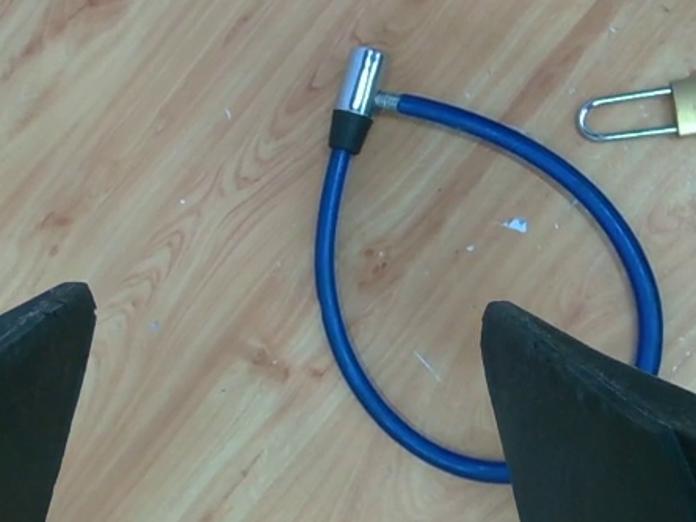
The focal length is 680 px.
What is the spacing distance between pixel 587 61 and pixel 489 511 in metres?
0.254

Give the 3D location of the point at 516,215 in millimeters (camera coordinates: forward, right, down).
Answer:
(388, 93, -26)

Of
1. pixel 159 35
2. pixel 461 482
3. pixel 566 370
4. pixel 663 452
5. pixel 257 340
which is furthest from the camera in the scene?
pixel 159 35

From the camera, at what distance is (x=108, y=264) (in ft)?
1.458

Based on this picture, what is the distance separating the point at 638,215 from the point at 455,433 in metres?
0.154

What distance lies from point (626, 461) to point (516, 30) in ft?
1.142

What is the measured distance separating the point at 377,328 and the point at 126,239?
17.8 cm

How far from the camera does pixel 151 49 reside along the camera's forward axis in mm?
446

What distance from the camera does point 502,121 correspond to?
39.3 cm

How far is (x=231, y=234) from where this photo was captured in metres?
0.426

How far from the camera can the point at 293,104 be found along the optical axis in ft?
1.381

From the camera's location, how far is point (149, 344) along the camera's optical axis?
434mm

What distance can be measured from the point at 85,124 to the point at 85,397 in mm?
187

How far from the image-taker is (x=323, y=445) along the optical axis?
1.331ft

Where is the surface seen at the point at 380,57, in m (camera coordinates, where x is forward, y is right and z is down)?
(0.388, 0.018, -0.118)

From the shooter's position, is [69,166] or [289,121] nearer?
[289,121]

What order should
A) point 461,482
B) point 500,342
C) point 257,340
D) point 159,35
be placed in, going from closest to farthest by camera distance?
point 500,342 < point 461,482 < point 257,340 < point 159,35

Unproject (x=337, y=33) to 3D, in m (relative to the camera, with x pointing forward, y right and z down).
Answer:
(0.417, -0.007, -0.142)

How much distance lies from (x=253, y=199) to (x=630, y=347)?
23.0 cm

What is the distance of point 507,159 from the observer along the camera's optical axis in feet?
1.283

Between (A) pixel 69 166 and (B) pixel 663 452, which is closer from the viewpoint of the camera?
(B) pixel 663 452

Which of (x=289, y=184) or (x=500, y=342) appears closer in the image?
(x=500, y=342)

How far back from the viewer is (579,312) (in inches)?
14.91
